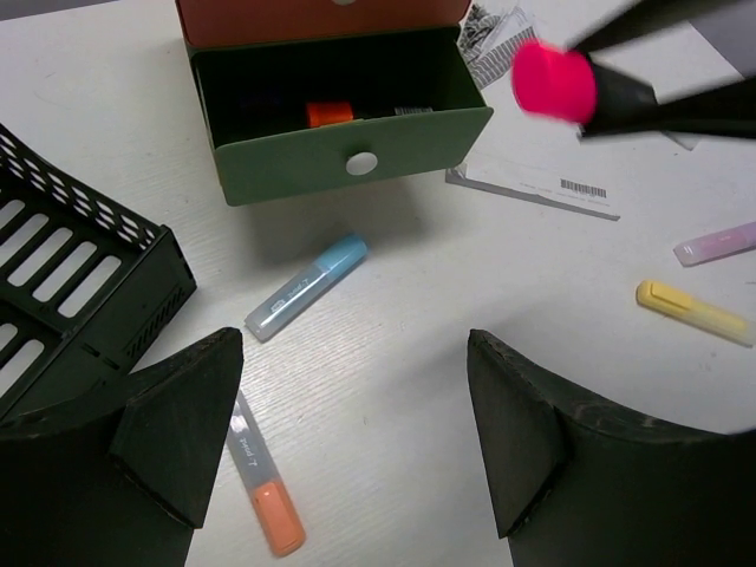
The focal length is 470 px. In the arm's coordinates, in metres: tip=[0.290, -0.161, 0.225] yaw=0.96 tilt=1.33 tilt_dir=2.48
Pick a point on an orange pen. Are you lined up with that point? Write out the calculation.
Orange pen: pixel (265, 497)
Where the gripper would land if lowered vertically: (311, 434)
Gap right in the image ≈ -0.030 m
Gap up in the image ≈ -0.044 m
Image right, in the arm's axes = (cos(yaw), sin(yaw)) = (cos(0.96), sin(0.96)) = (0.574, 0.819)
Image up, in the arm's axes = (-sin(yaw), cos(yaw)) = (-0.819, 0.574)
Move = gap right × image right + gap up × image up = -0.030 × (0.574, 0.819) + (-0.044) × (-0.819, 0.574) = (0.019, -0.050) m
Goal = tip + move = (0.290, -0.161) + (0.019, -0.050) = (0.309, -0.211) m
Distance to move = √(0.019² + (-0.050)²) = 0.053 m
Lined up (within 0.02 m)? 0.053 ≥ 0.02, so no
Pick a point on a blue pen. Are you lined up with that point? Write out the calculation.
Blue pen: pixel (307, 288)
Where the gripper would land if lowered vertically: (311, 434)
Gap right in the image ≈ -0.011 m
Gap up in the image ≈ 0.110 m
Image right, in the arm's axes = (cos(yaw), sin(yaw)) = (cos(0.96), sin(0.96)) = (0.574, 0.819)
Image up, in the arm's axes = (-sin(yaw), cos(yaw)) = (-0.819, 0.574)
Move = gap right × image right + gap up × image up = -0.011 × (0.574, 0.819) + 0.110 × (-0.819, 0.574) = (-0.096, 0.054) m
Goal = tip + move = (0.290, -0.161) + (-0.096, 0.054) = (0.194, -0.107) m
Distance to move = √((-0.096)² + 0.054²) = 0.110 m
Lined up (within 0.02 m)? 0.110 ≥ 0.02, so no
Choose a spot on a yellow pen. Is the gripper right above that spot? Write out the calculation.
Yellow pen: pixel (690, 310)
Where the gripper would land if lowered vertically: (311, 434)
Gap right in the image ≈ 0.338 m
Gap up in the image ≈ 0.115 m
Image right, in the arm's axes = (cos(yaw), sin(yaw)) = (cos(0.96), sin(0.96)) = (0.574, 0.819)
Image up, in the arm's axes = (-sin(yaw), cos(yaw)) = (-0.819, 0.574)
Move = gap right × image right + gap up × image up = 0.338 × (0.574, 0.819) + 0.115 × (-0.819, 0.574) = (0.100, 0.343) m
Goal = tip + move = (0.290, -0.161) + (0.100, 0.343) = (0.390, 0.182) m
Distance to move = √(0.100² + 0.343²) = 0.357 m
Lined up (within 0.02 m)? 0.357 ≥ 0.02, so no
